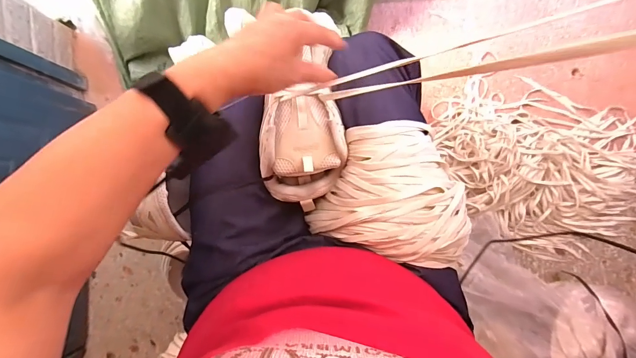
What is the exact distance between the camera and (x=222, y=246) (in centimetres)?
40.3

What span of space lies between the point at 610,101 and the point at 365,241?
87.2 centimetres

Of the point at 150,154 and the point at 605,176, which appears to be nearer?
the point at 150,154

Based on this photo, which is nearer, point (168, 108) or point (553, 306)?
point (168, 108)

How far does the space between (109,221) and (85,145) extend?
52mm

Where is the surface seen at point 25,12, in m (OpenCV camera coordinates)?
(-0.669, -0.380, 0.780)

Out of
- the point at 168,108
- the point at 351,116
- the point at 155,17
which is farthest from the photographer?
the point at 155,17

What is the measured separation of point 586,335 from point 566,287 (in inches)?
5.45

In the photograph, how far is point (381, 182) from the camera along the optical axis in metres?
0.387

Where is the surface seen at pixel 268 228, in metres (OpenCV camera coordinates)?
(-0.063, 0.063, 0.435)

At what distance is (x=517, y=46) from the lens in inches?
34.49

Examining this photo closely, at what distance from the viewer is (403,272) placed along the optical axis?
1.242ft

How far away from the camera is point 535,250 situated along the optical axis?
859 mm

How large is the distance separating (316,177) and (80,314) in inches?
32.38

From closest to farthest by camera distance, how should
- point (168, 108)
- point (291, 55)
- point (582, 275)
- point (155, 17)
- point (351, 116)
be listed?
point (168, 108) < point (291, 55) < point (351, 116) < point (155, 17) < point (582, 275)

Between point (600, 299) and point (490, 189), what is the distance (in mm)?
333

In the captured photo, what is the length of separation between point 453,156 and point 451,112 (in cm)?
11.6

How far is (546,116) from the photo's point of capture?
2.837 feet

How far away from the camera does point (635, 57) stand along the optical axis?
32.77 inches

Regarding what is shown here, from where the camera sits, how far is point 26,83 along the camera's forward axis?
0.771 metres

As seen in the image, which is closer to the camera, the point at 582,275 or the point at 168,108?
the point at 168,108

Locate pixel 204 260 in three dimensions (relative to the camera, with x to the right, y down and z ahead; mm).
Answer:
(-141, 102, 423)

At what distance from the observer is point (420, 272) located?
1.281 ft
